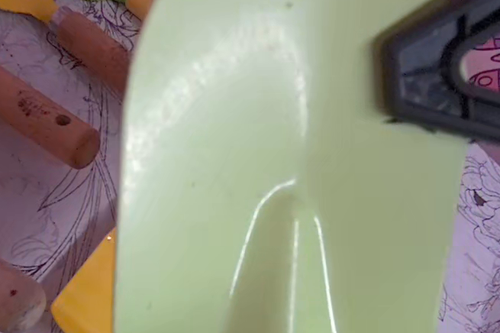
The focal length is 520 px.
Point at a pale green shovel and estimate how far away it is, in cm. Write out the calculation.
Position in the image: (283, 199)
Edges: (117, 268), (441, 285)
Apparent size = sqrt((441 - 117)**2 + (285 - 268)**2) = 324 px
Physical size ~ 6.5 cm
Distance from the camera = focal length * physical size / apparent size = 520 * 6.5 / 324 = 10.4 cm
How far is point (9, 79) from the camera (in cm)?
25.1
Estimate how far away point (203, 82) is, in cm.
8.7
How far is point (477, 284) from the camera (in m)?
0.404
